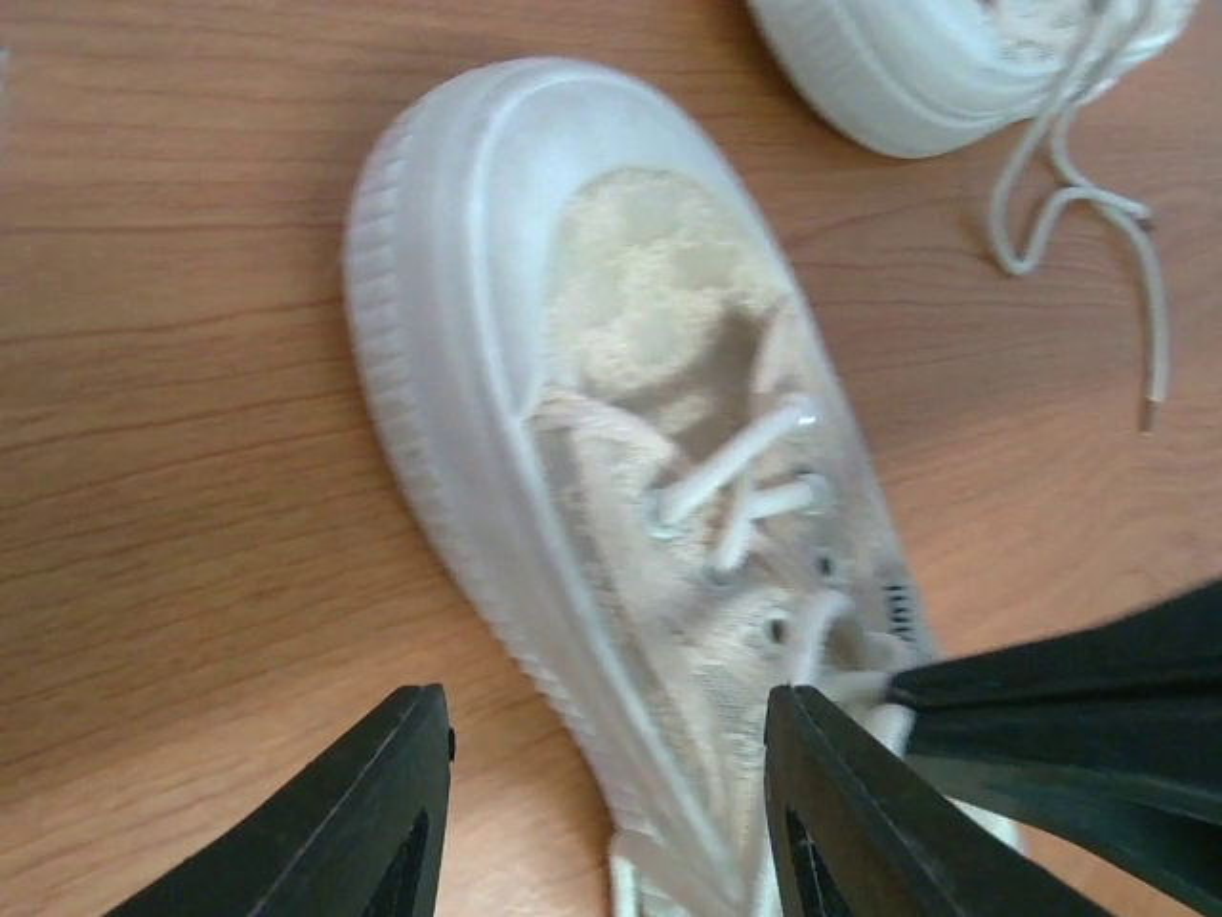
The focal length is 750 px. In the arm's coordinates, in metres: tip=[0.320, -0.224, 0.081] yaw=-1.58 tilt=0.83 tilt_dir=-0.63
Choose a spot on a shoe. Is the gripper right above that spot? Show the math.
Shoe: pixel (621, 440)
Where the gripper would land: (425, 689)
Offset right in the image ≈ 0.015 m
Offset up in the image ≈ 0.044 m
Image right, in the arm's axes = (cos(yaw), sin(yaw)) = (cos(-1.58), sin(-1.58)) = (-0.009, -1.000)
Image up, in the arm's axes = (-sin(yaw), cos(yaw)) = (1.000, -0.009)
Move = offset right × image right + offset up × image up = 0.015 × (-0.009, -1.000) + 0.044 × (1.000, -0.009) = (0.044, -0.015) m
Goal = tip + move = (0.320, -0.224) + (0.044, -0.015) = (0.364, -0.239) m
Distance to move = √(0.044² + (-0.015)²) = 0.046 m
Lined up (within 0.02 m)? 0.046 ≥ 0.02, so no
